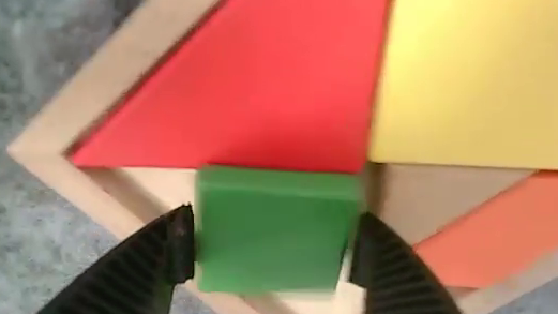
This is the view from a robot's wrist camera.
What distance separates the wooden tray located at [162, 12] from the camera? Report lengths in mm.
Roughly 104 millimetres from the viewpoint.
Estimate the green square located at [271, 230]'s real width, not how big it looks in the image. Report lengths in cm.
I'd put it at 3.9 centimetres.
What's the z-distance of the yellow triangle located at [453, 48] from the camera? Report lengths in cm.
Roughly 10.3 centimetres from the viewpoint.
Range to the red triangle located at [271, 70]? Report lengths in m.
Its depth is about 0.107 metres.
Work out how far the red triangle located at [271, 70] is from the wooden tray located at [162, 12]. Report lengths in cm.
Close to 2.7 centimetres.
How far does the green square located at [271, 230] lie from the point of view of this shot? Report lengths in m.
Looks like 0.118 metres.
